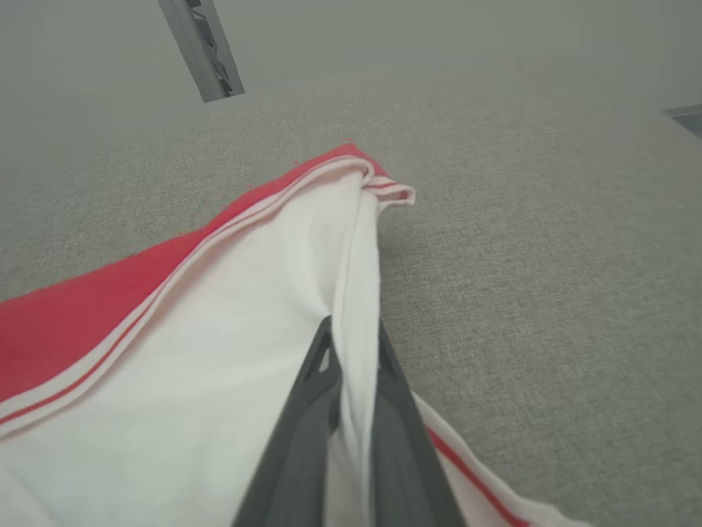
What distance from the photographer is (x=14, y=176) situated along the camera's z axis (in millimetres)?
281

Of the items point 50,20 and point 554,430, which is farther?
point 50,20

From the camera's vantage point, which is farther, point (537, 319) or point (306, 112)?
point (306, 112)

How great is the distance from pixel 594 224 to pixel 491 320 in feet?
0.254

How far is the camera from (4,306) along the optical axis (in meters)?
0.167

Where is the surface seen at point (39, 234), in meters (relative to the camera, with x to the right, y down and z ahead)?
(-0.187, -0.018, 0.210)

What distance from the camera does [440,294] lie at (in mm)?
152

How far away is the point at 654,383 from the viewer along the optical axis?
4.75 inches

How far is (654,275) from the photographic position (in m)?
0.150

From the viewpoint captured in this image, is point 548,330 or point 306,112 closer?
point 548,330

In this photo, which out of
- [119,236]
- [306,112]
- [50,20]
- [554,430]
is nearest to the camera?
[554,430]

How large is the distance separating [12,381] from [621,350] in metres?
0.236

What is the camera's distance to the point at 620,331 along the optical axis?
13.5 centimetres

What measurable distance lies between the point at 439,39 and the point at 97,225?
59.4 cm

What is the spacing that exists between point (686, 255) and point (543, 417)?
105 mm

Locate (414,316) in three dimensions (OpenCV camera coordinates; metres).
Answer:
(0.026, 0.022, 0.146)

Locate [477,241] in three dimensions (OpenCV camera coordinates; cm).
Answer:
(5.9, -1.0, 17.0)

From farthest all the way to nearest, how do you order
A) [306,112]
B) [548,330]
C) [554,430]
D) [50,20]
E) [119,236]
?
[50,20] > [306,112] > [119,236] > [548,330] > [554,430]

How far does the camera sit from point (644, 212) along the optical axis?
0.174 m

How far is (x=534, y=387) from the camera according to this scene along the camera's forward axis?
12.4 cm

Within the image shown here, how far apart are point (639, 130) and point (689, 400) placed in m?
0.173

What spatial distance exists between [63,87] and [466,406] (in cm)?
72.8

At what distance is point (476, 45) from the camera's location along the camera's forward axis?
612mm
